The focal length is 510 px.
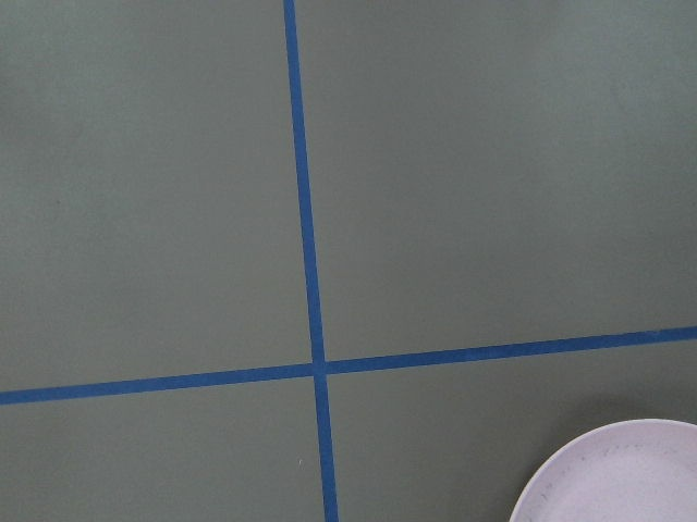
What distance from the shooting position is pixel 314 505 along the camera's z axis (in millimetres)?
370

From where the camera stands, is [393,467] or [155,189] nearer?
[393,467]

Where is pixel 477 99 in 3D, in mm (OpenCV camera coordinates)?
(109, -139, 427)

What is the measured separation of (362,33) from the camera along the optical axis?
44.2cm

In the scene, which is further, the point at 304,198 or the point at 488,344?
the point at 304,198

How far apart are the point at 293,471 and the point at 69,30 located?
42.7 cm

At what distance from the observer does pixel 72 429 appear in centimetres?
38.7

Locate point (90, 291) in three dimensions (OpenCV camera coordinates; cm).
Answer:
(-20.7, 2.3, 40.6)

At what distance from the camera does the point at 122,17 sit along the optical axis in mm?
453

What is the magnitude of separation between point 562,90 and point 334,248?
234 mm

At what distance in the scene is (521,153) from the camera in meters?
0.417

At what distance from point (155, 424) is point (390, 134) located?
0.297 meters

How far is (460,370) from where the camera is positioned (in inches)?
15.18

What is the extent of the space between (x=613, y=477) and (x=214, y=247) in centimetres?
34.6

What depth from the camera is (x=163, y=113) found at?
43.4 cm

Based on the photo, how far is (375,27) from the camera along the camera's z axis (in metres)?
0.443

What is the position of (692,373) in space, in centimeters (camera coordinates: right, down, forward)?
(25.9, 8.3, 37.9)

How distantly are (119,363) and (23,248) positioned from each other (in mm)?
128

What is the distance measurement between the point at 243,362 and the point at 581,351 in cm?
25.9

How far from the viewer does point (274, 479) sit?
37.5 centimetres

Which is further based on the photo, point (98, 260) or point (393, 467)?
point (98, 260)
